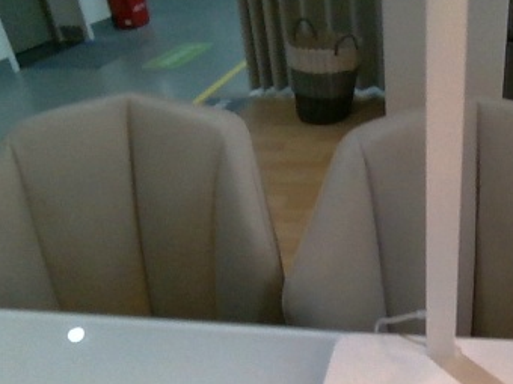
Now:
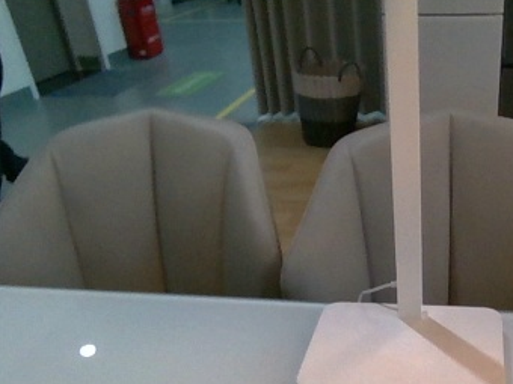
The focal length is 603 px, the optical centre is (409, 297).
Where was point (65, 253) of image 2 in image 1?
[33, 263]
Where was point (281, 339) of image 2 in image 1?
[285, 378]
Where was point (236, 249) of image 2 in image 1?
[229, 258]
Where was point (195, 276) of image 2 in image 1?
[183, 287]
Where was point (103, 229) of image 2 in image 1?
[76, 235]
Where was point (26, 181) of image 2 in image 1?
out of view
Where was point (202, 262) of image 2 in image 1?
[192, 272]
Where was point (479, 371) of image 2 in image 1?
out of view
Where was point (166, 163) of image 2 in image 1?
[148, 159]
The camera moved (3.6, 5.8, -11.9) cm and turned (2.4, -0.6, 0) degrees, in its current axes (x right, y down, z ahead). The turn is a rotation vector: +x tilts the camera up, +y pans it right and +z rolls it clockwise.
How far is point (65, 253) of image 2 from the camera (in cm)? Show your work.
Match in image 1: (33, 263)
Lens distortion: small
With the camera's turn undone = (33, 263) rotated by (-2.4, 0.6, 0) degrees = (42, 288)
Parallax in y = 288 − 253 = 35 px
Pixels from centre = 288 − 297 = -9 px
Depth = (focal length × move down − pixels from centre × move ahead) / parallax = (603 × 5.8 − (-9) × (-11.9)) / 35 = (3497.4 − 107.1) / 35 = 3390.3 / 35 = 96.9 cm
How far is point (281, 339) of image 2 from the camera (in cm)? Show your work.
Match in image 1: (285, 378)
Lens distortion: small
With the camera's turn undone = (285, 378) rotated by (-2.4, 0.6, 0) degrees = (291, 404)
Parallax in y = 404 − 339 = 65 px
Pixels from centre = 404 − 297 = 107 px
Depth = (focal length × move down − pixels from centre × move ahead) / parallax = (603 × 5.8 − 107 × (-11.9)) / 65 = (3497.4 − (-1273.3)) / 65 = 4770.7 / 65 = 73.4 cm
